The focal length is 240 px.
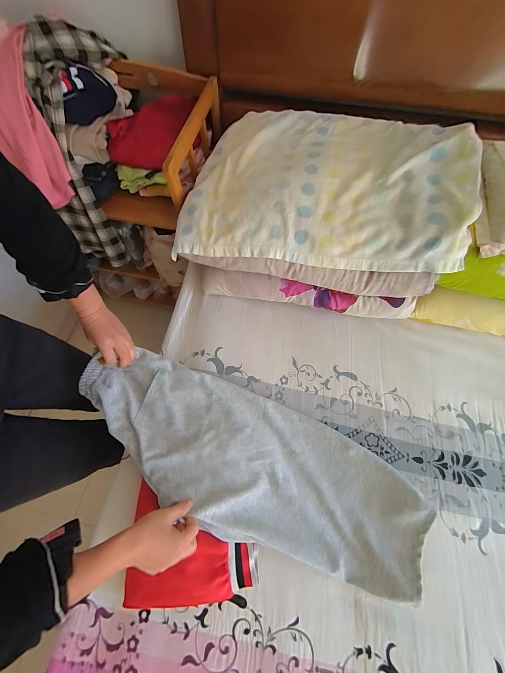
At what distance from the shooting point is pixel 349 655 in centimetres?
41.6

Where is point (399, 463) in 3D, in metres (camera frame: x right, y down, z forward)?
(0.320, 0.278, 0.529)

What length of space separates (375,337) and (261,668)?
65.7cm

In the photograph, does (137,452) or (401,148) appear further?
(401,148)

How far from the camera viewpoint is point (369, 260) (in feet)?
1.634

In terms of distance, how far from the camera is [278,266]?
53.0 centimetres

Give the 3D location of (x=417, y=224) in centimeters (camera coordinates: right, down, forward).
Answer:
(31.9, -21.6, 46.7)

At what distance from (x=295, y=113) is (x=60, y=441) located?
865 millimetres

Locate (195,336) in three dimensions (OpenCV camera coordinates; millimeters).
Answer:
(-143, 0, 611)

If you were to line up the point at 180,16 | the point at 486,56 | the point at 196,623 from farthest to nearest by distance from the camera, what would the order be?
1. the point at 180,16
2. the point at 486,56
3. the point at 196,623

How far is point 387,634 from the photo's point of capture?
1.388 feet

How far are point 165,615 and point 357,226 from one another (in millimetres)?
798

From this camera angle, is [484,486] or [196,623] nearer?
[196,623]

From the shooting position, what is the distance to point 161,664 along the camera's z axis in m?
0.397

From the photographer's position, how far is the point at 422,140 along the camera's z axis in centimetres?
49.6

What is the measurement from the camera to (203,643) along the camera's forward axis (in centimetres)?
40.9

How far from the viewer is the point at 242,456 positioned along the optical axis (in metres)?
0.482

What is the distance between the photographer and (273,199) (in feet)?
1.624

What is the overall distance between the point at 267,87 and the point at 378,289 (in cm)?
56.5

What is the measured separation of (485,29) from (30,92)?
0.889m

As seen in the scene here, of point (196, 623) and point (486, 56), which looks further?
point (486, 56)

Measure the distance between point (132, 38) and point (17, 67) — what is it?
15.93 inches

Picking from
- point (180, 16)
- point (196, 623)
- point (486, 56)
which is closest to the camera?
point (196, 623)
